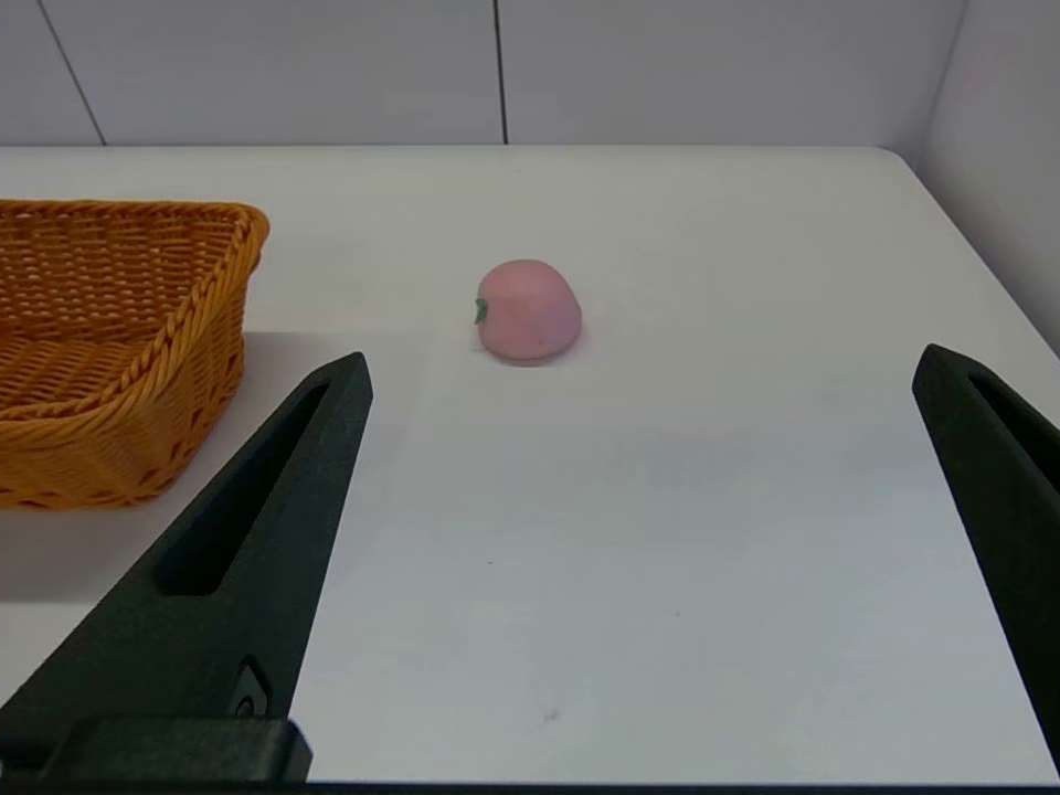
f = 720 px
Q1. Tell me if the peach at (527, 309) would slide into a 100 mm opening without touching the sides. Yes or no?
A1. yes

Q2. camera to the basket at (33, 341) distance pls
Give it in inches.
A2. around 17.7 in

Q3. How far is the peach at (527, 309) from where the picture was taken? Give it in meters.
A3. around 0.425 m

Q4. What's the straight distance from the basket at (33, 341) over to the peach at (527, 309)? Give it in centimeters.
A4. around 32.2 cm

